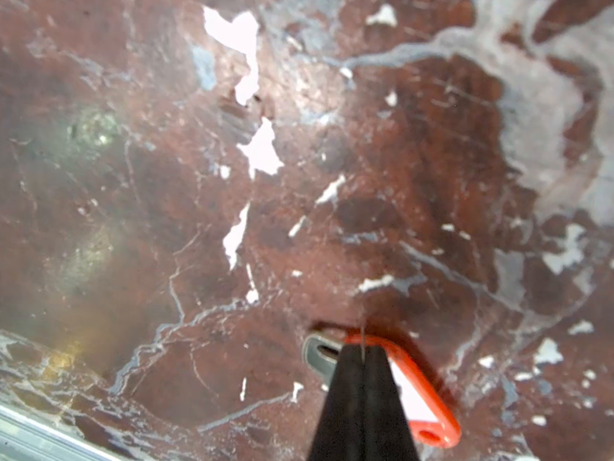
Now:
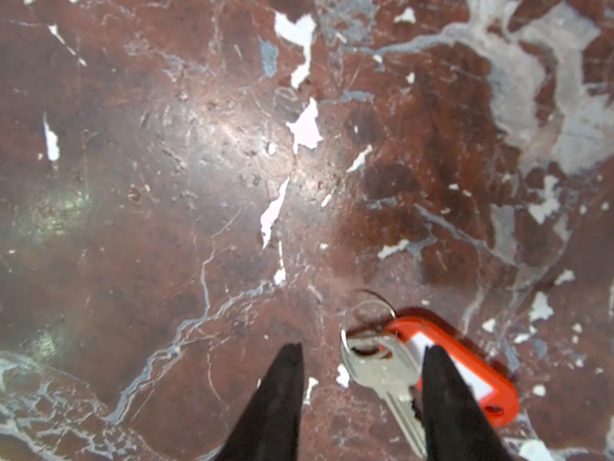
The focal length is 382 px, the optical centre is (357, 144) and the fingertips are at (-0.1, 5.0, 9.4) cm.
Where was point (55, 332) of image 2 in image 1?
[42, 320]
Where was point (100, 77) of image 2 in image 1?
[10, 82]
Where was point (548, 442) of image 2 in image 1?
[545, 460]
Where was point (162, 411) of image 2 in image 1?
[157, 390]
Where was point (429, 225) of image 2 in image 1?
[418, 264]
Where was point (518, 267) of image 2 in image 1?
[525, 313]
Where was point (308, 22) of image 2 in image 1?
[249, 21]
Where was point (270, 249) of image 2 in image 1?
[239, 271]
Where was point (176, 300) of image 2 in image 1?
[149, 306]
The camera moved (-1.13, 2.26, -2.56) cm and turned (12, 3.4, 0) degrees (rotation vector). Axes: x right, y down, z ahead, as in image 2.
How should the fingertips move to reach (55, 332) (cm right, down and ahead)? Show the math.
Same point in image 1: (42, 320)
Lens distortion: small
Corrected for the turn = (42, 320) rotated by (-12, -3.4, 0) degrees = (-47, 444)
Shift in y = 444 − 332 = 112 px
Pixels from centre = 444 − 144 = 300 px
Depth = (focal length × move down − pixels from centre × move ahead) ÷ shift = (382 × 2.26 − 300 × (-2.56)) ÷ 112 = (863.32 − (-768)) ÷ 112 = 1631.32 ÷ 112 = 14.6 cm
Right of the camera ≈ -11.6 cm
Down from the camera ≈ 6.7 cm
From the fingertips = (right, down, depth) − fingertips = (-11.6, 6.7, 14.6) − (-0.1, 5.0, 9.4) = (-11.5, 1.7, 5.2) cm
Would closing now pinch that exact spot? no
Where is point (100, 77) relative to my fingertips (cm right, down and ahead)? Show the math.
Same point in image 1: (10, 82)
Lens distortion: small
Corrected for the turn = (10, 82) rotated by (-12, -3.4, 0) degrees = (-29, 161)
Shift in x = -29 − 100 = -129 px
Pixels from centre = -29 − 357 = -386 px
Depth = (focal length × move right − pixels from centre × move ahead) ÷ shift = (382 × (-1.13) − (-386) × (-2.56)) ÷ (-129) = (-431.66 − 988.16) ÷ (-129) = -1419.82 ÷ (-129) = 11.0 cm
Right of the camera = (x − centre x) × depth ÷ focal length = (100 − 357) × 11.0 ÷ 382 = -7.4 cm
Down from the camera = (y − centre y) × depth ÷ focal length = (77 − 144) × 11.0 ÷ 382 = -1.9 cm
From the fingertips = (right, down, depth) − fingertips = (-7.4, -1.9, 11.0) − (-0.1, 5.0, 9.4) = (-7.3, -6.9, 1.6) cm
Would closing now pinch that exact spot? no
